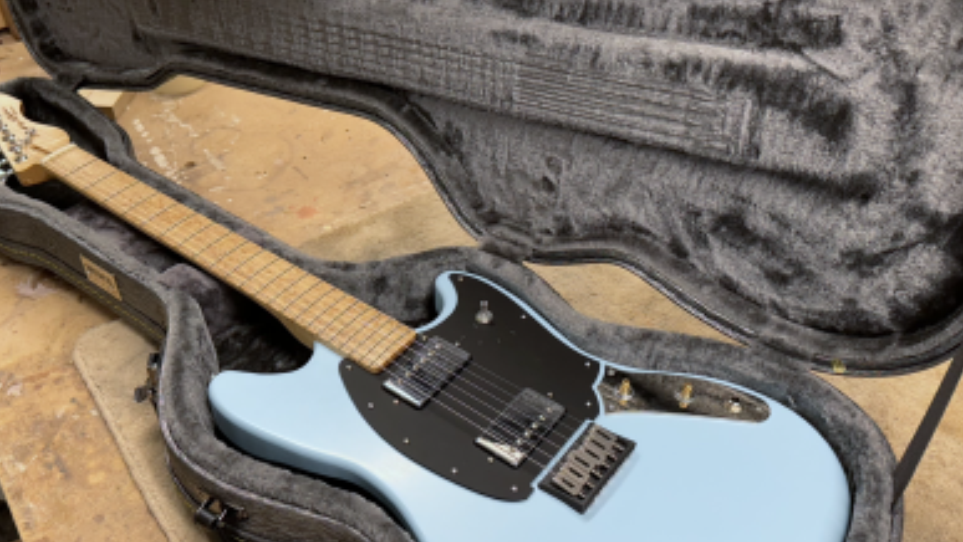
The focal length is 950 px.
The distance between the lens and the guitar bridge at <588, 468> is 0.840 m.
